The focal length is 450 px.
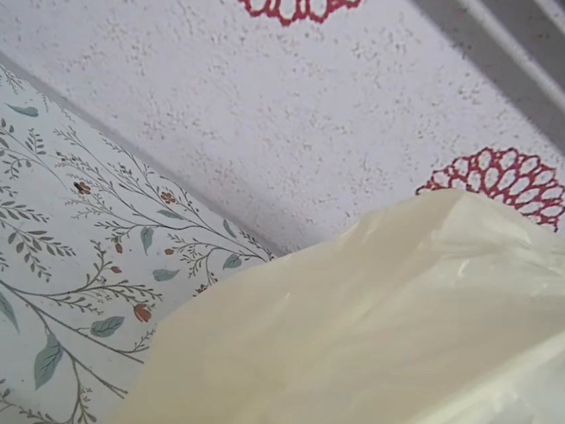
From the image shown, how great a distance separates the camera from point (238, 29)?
0.458m

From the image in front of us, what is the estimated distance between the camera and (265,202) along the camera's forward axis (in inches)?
21.80

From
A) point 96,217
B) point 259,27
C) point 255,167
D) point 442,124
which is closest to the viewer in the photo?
point 96,217

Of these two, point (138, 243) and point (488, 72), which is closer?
point (138, 243)

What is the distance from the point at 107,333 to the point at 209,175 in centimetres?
24.7

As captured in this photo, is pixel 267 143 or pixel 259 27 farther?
pixel 267 143

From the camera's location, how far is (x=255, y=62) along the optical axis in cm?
47.3

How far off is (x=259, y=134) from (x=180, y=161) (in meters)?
0.098

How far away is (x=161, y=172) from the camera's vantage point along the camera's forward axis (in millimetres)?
497

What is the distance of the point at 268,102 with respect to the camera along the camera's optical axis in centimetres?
49.4

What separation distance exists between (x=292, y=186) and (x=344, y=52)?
0.485 feet

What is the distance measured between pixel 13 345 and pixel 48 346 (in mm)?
22

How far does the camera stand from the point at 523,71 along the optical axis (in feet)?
1.499

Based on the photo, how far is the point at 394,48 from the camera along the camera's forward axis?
45.8 centimetres

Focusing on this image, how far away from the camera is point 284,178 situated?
0.536 meters

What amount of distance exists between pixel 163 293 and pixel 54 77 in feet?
0.865

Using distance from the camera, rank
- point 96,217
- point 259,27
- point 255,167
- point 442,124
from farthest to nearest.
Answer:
1. point 255,167
2. point 442,124
3. point 259,27
4. point 96,217

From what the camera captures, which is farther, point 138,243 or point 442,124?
point 442,124

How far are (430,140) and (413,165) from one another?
1.19 inches

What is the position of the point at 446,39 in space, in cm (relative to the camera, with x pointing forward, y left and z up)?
(45.0, -14.9, 14.5)

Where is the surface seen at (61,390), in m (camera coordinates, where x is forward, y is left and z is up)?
(0.282, 0.149, -0.112)

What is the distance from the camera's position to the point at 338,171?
0.528 metres

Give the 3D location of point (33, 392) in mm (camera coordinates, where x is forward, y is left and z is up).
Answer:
(271, 161, -109)
